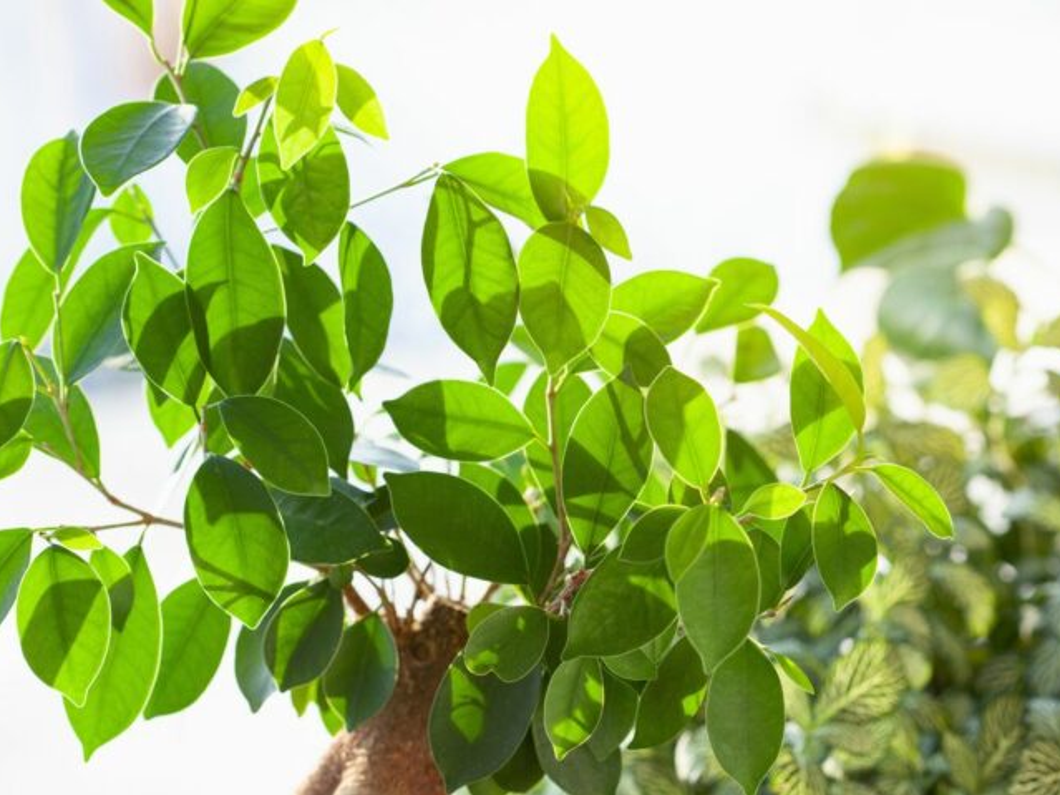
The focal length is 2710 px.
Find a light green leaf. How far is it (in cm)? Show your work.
Pixel: (121, 653)
Edge pixels: (92, 755), (141, 548)
Size in pixels = √((141 − 92)² + (755 − 548)²) = 213 px
Actual size ≈ 5.0 cm
Distance = focal length × actual size / size in pixels = 2710 × 5.0 / 213 = 63.6 cm
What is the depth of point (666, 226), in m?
1.048
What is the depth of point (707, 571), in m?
0.575
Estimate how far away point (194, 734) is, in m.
0.906
